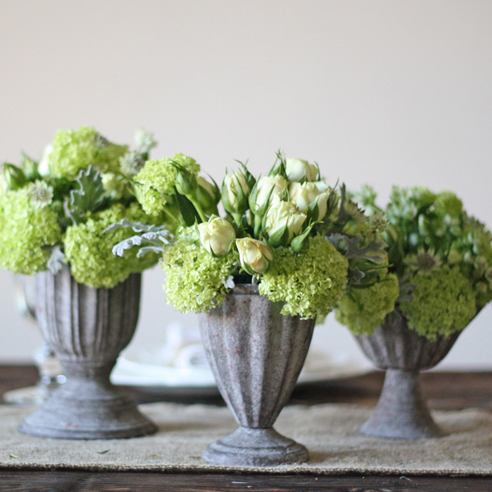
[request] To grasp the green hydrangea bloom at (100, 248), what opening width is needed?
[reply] 8.0 centimeters
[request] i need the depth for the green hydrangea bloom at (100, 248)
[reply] 77.4 centimeters
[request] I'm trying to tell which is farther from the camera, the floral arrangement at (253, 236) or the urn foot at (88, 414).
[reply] the urn foot
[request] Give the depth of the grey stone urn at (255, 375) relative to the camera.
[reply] 70.9 centimeters
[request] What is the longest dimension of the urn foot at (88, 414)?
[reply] 11.4 centimeters
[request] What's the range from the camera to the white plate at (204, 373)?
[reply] 103.4 centimeters
